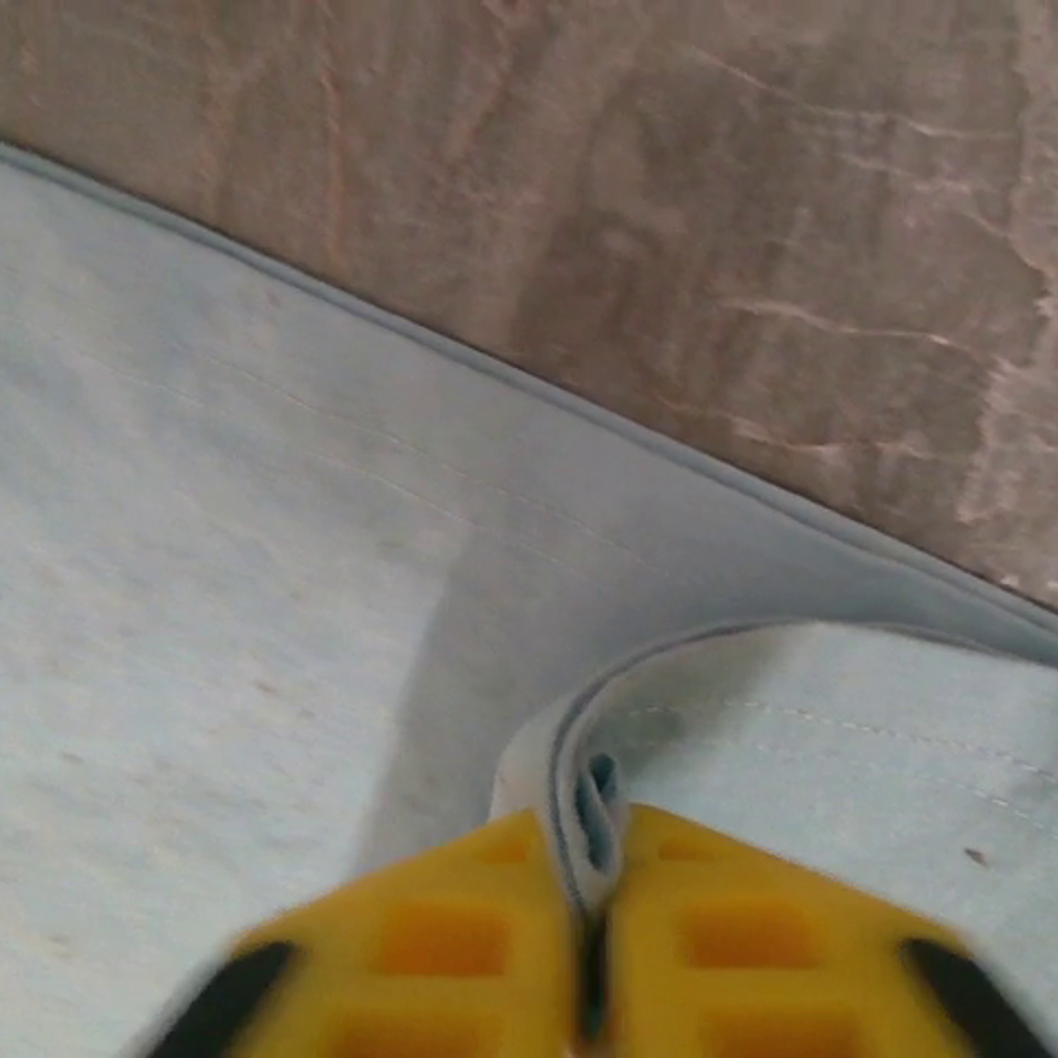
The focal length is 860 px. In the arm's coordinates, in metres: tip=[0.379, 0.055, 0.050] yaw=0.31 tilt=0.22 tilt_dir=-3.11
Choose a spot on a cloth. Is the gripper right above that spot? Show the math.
Cloth: pixel (245, 556)
Spot straight below the gripper: (638, 710)
Error right in the picture ~ -0.059 m
Error up in the picture ~ 0.015 m
Picture right, in the arm's axes = (cos(yaw), sin(yaw)) = (cos(0.31), sin(0.31)) = (0.952, 0.305)
Picture up, in the arm's axes = (-sin(yaw), cos(yaw)) = (-0.305, 0.952)
Move = error right * picture right + error up * picture up = -0.059 * (0.952, 0.305) + 0.015 * (-0.305, 0.952) = (-0.061, -0.004) m
Target = tip + move = (0.379, 0.055) + (-0.061, -0.004) = (0.318, 0.051) m
Distance to move = sqrt((-0.061)**2 + (-0.004)**2) = 0.061 m
Lined up (within 0.02 m)? 0.061 >= 0.02, so no
